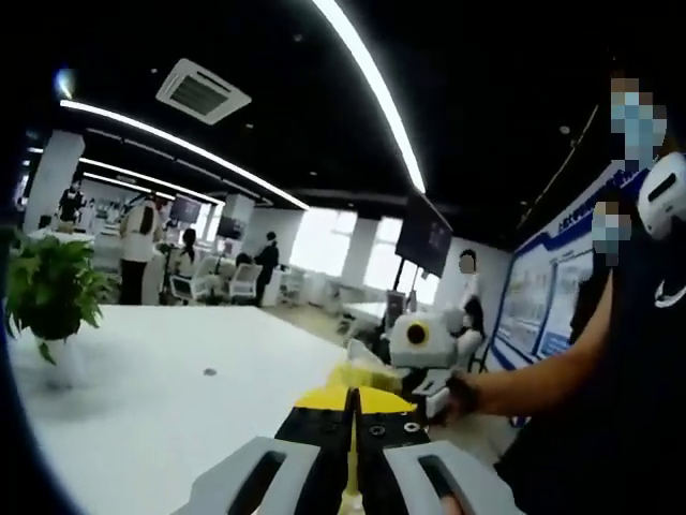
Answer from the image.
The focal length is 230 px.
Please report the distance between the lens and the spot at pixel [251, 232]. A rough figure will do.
246 in.
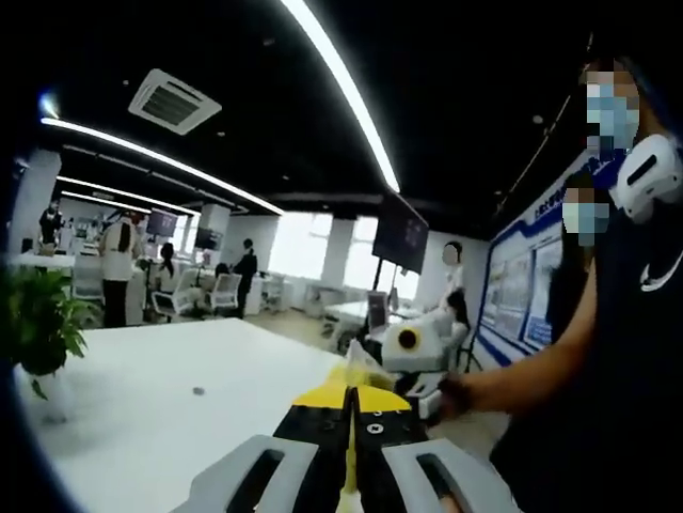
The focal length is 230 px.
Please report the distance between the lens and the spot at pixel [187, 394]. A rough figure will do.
17 in.
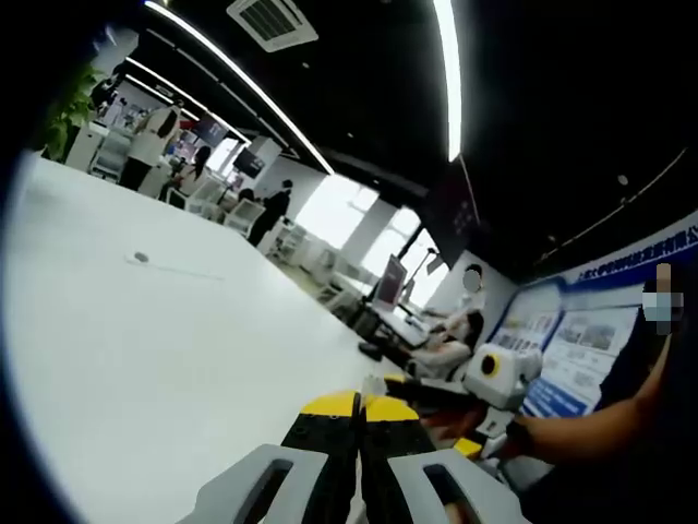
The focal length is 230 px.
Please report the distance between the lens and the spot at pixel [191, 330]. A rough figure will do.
12 in.
